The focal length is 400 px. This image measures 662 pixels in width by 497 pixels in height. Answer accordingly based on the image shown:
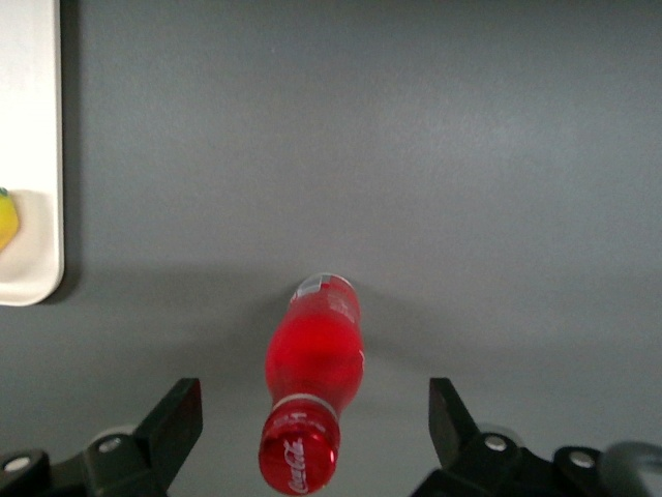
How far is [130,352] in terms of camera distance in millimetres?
311

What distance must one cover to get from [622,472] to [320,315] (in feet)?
0.448

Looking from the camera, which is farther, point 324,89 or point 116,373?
point 116,373

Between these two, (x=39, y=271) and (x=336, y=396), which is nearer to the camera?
(x=336, y=396)

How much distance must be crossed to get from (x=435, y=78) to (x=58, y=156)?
28.1cm

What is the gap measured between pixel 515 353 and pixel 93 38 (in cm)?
39.3

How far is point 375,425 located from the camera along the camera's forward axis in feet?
1.051

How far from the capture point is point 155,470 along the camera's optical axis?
4.28 inches

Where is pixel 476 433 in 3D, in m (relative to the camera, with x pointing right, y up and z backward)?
(0.036, -0.047, -0.101)

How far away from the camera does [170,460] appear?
117 millimetres

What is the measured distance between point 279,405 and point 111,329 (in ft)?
0.741

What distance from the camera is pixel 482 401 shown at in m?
0.319

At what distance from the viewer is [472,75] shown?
0.941 feet

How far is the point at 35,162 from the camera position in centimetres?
28.9

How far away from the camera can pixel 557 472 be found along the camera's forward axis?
0.089 meters

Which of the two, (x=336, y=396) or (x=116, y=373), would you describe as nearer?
(x=336, y=396)

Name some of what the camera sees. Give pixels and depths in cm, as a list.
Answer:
- bottle [312,357]: 17.4 cm

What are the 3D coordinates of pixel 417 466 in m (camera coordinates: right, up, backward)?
(0.067, -0.179, -0.326)
